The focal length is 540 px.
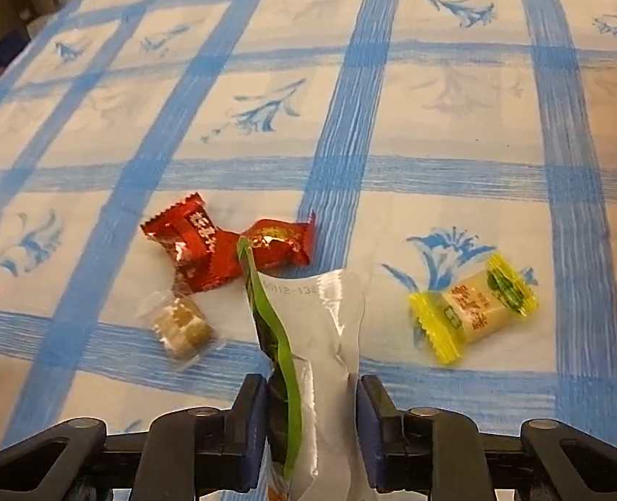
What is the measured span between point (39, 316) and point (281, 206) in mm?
142

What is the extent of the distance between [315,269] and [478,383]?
89 mm

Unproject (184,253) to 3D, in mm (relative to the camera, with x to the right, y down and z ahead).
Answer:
(-57, 1, 247)

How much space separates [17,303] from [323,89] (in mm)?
221

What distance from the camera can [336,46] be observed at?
353 mm

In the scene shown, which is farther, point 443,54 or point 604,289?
point 443,54

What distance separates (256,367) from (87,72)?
32.9 centimetres

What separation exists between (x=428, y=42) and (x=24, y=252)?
0.947 feet

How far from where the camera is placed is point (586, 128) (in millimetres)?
263

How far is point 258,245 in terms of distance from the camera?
0.238 m

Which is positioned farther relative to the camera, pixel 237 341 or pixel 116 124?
pixel 116 124

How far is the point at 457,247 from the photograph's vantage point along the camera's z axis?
23.6cm

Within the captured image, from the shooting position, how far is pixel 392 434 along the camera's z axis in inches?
3.79

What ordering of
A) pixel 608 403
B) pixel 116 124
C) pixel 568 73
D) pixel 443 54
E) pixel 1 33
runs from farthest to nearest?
pixel 1 33 > pixel 116 124 > pixel 443 54 > pixel 568 73 > pixel 608 403

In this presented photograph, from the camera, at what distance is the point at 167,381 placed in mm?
226

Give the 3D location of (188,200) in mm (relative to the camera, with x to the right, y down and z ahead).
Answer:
(-61, -25, 273)

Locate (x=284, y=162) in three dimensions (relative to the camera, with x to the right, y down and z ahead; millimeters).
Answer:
(-13, -48, 293)

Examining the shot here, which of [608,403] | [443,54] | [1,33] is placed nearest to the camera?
[608,403]

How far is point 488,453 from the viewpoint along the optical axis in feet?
0.279

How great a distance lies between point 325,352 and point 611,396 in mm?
122

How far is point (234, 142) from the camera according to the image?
313mm

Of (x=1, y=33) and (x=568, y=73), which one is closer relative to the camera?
(x=568, y=73)

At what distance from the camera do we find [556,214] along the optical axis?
9.24 inches
